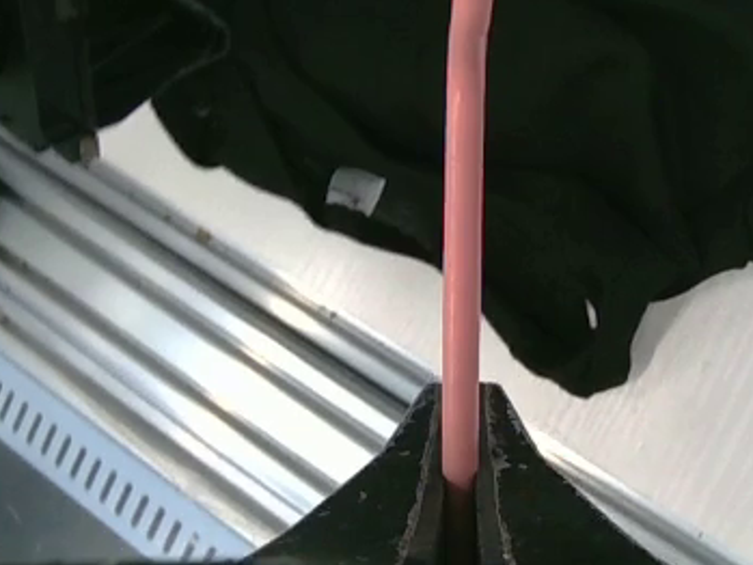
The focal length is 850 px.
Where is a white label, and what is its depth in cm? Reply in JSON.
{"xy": [352, 190], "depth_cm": 35.6}
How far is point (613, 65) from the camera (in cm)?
31.1
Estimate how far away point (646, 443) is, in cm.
34.4
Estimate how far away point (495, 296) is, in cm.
34.9
